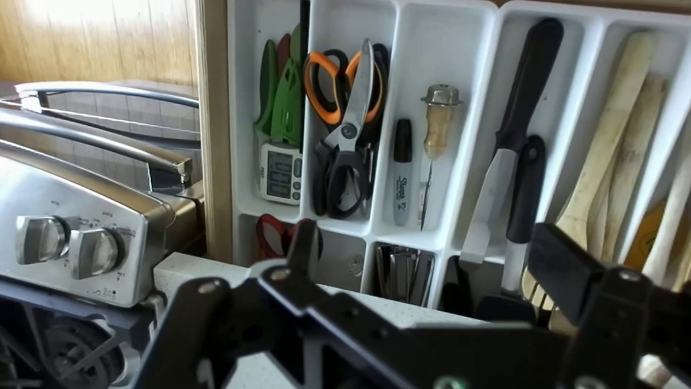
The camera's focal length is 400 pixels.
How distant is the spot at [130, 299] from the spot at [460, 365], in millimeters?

463 millimeters.

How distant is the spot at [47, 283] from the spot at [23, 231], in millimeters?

76 millimeters.

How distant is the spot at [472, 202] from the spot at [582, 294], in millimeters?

370 millimeters.

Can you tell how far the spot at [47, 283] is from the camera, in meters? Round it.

0.46 meters.

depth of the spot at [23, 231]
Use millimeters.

414 millimeters.

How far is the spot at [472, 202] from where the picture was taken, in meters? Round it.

0.49 meters.

